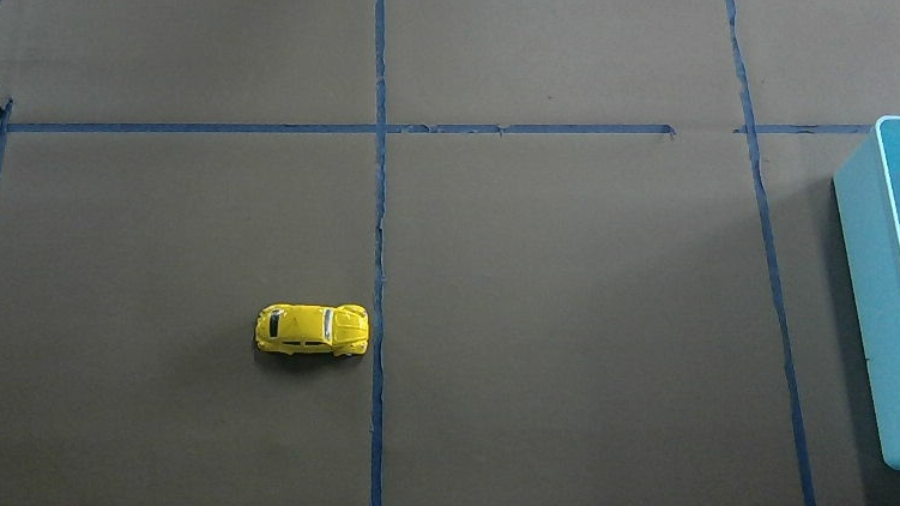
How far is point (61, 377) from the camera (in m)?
0.798
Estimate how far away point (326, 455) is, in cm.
78.0
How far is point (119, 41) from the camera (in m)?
0.934
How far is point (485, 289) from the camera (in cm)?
83.3
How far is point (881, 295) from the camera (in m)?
0.788
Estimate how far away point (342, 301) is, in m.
0.818
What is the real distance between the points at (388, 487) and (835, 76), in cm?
65.7
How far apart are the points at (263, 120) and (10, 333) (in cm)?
33.0
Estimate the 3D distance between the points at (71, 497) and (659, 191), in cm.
64.6
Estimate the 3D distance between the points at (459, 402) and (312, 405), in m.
0.140
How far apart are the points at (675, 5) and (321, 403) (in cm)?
59.7
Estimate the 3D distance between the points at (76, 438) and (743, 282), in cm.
66.6
